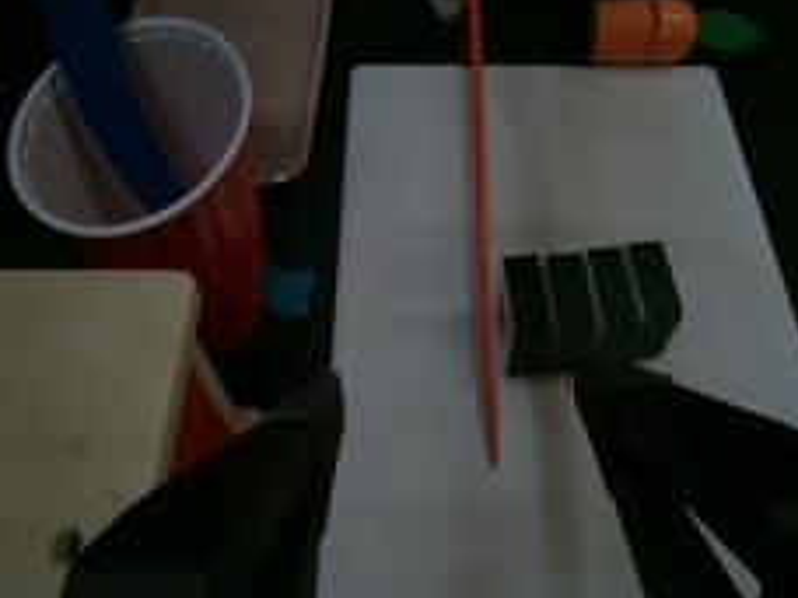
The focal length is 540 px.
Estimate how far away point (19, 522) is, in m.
0.171
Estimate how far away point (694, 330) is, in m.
0.321
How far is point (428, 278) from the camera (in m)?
0.332
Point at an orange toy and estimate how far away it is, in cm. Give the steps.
Location: (635, 26)
Edges: (593, 29), (698, 29)
Size in pixels = 698 - 593 = 105 px
Real size ≈ 8.2 cm
Distance from the camera = focal length · real size / size in pixels = 540 · 8.2 / 105 = 42.2 cm
